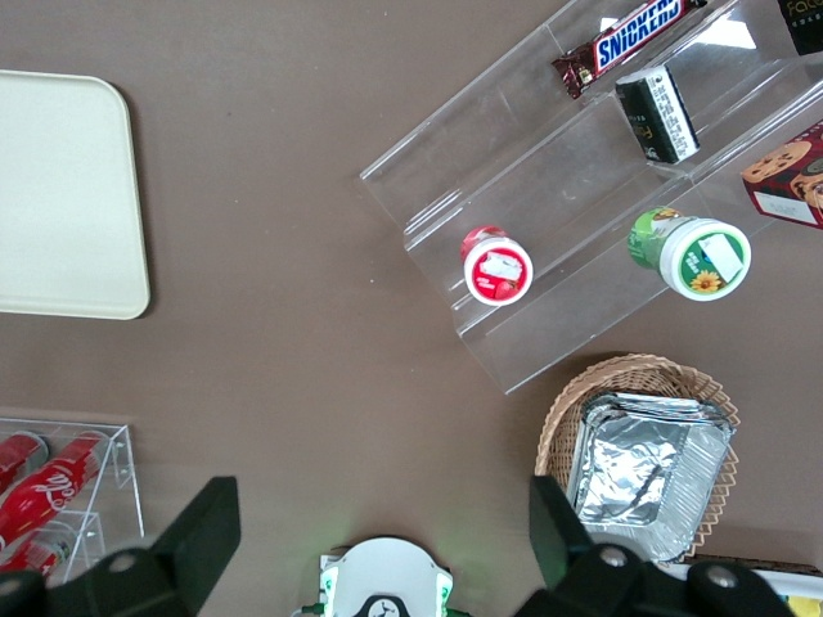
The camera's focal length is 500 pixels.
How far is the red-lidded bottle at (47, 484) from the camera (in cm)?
54.5
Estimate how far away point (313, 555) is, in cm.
71.5
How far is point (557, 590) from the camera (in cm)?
8.1
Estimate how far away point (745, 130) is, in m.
0.39
